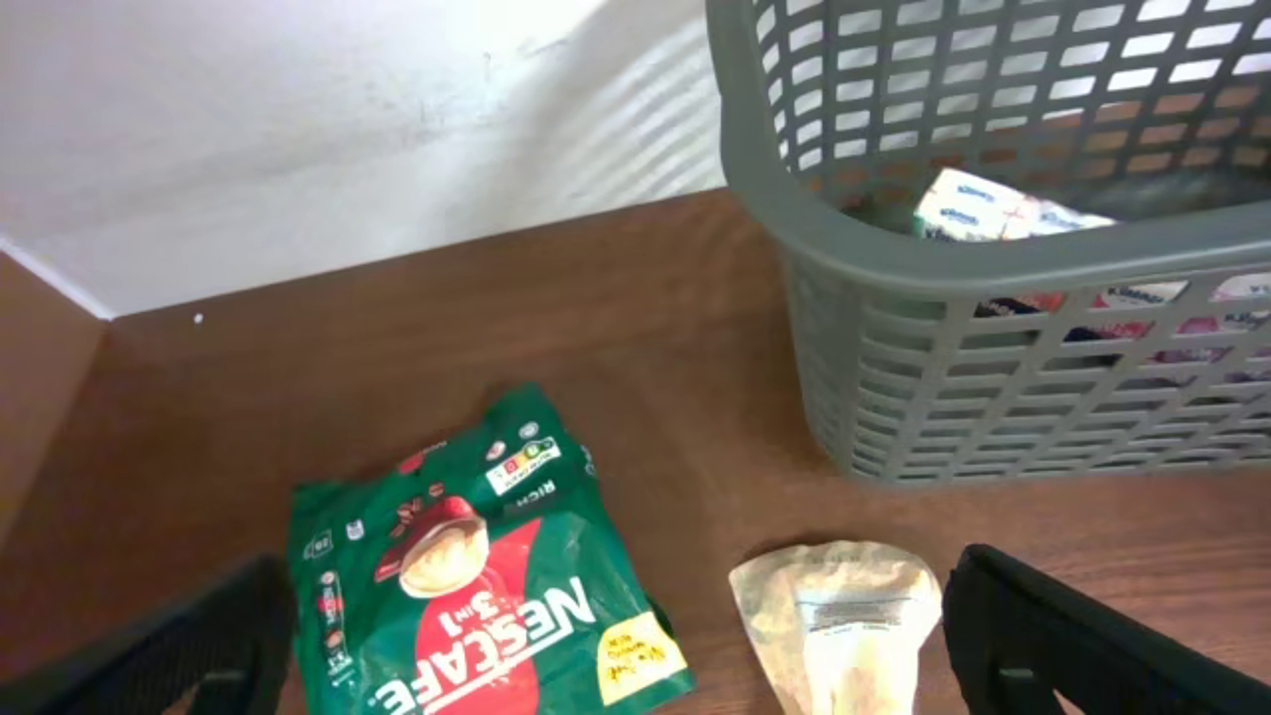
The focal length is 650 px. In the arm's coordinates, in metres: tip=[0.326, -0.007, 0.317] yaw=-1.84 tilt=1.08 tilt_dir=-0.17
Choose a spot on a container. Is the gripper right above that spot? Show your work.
Container: at (993, 378)
Spot straight below the gripper: below the picture
Gap right in the picture ≈ 0.121 m
Gap up in the picture ≈ 0.117 m
Picture right, in the arm's axes = (cos(yaw), sin(yaw)) = (cos(-1.84), sin(-1.84)) = (-0.266, -0.964)
Picture up, in the arm's axes = (-sin(yaw), cos(yaw)) = (0.964, -0.266)
Move = gap right × picture right + gap up × picture up = 0.121 × (-0.266, -0.964) + 0.117 × (0.964, -0.266) = (0.081, -0.148) m
Goal = tip + move = (0.326, -0.007) + (0.081, -0.148) = (0.407, -0.155) m
Distance to move = √(0.081² + (-0.148)²) = 0.169 m
Lined up (within 0.02 m)? 0.169 ≥ 0.02, so no
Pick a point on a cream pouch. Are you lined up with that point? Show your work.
Cream pouch: at (845, 616)
Spot straight below the gripper: below the picture
Gap right in the picture ≈ 0.063 m
Gap up in the picture ≈ 0.059 m
Picture right, in the arm's axes = (cos(yaw), sin(yaw)) = (cos(-1.84), sin(-1.84)) = (-0.266, -0.964)
Picture up, in the arm's axes = (-sin(yaw), cos(yaw)) = (0.964, -0.266)
Move = gap right × picture right + gap up × picture up = 0.063 × (-0.266, -0.964) + 0.059 × (0.964, -0.266) = (0.040, -0.076) m
Goal = tip + move = (0.326, -0.007) + (0.040, -0.076) = (0.366, -0.083) m
Distance to move = √(0.040² + (-0.076)²) = 0.086 m
Lined up (within 0.02 m)? 0.086 ≥ 0.02, so no
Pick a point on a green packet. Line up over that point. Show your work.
Green packet: at (477, 586)
Spot straight below the gripper: below the picture
Gap right in the picture ≈ -0.137 m
Gap up in the picture ≈ 0.077 m
Picture right, in the arm's axes = (cos(yaw), sin(yaw)) = (cos(-1.84), sin(-1.84)) = (-0.266, -0.964)
Picture up, in the arm's axes = (-sin(yaw), cos(yaw)) = (0.964, -0.266)
Move = gap right × picture right + gap up × picture up = -0.137 × (-0.266, -0.964) + 0.077 × (0.964, -0.266) = (0.111, 0.112) m
Goal = tip + move = (0.326, -0.007) + (0.111, 0.112) = (0.437, 0.105) m
Distance to move = √(0.111² + 0.112²) = 0.158 m
Lined up already (within 0.02 m)? 0.158 ≥ 0.02, so no
